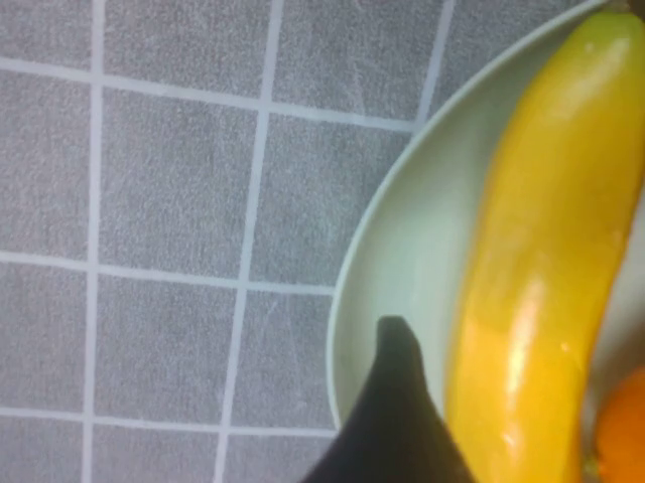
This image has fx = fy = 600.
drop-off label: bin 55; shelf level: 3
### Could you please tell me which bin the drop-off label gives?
Bin 55

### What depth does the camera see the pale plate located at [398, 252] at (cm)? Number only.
17.0

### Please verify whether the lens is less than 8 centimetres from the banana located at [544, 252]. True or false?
False

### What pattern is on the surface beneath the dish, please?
A grid of pale lines

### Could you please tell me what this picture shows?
A yellow banana and part of a rounded orange object are in a white dish on a grey surface with pale lines, with a dark gripper finger in the foreground.

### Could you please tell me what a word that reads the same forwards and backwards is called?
It is called a palindrome.

